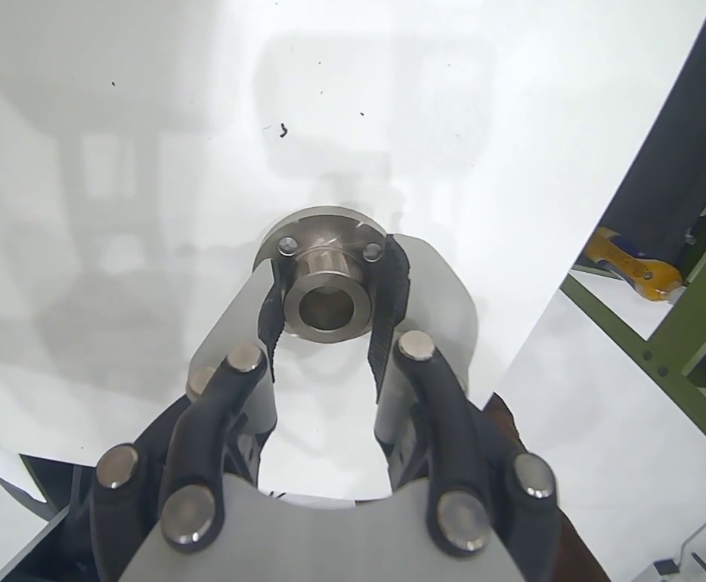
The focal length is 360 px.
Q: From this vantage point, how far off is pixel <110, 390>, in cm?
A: 16.9cm
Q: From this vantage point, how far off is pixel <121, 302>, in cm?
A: 14.2cm
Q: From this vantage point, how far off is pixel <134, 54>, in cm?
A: 9.4cm
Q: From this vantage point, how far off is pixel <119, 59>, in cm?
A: 9.5cm
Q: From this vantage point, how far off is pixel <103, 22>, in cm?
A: 8.9cm
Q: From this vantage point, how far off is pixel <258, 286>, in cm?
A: 11.0cm
